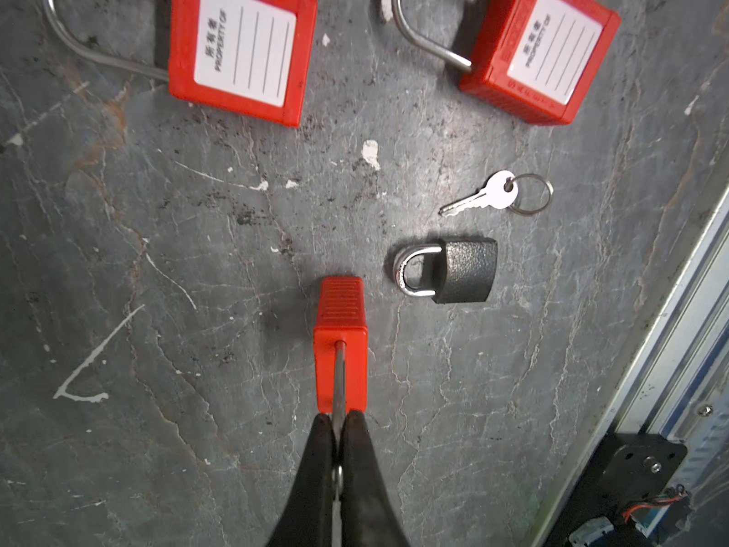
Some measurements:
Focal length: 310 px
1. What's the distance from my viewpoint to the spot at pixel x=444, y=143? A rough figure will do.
14cm
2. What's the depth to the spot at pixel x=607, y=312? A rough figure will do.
21cm
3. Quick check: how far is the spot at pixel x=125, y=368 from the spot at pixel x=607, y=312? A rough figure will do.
28cm
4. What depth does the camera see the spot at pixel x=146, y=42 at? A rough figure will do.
10cm
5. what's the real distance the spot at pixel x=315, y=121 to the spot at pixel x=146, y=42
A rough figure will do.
7cm
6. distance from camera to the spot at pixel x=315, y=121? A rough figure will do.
13cm
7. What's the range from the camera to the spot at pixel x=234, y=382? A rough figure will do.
17cm
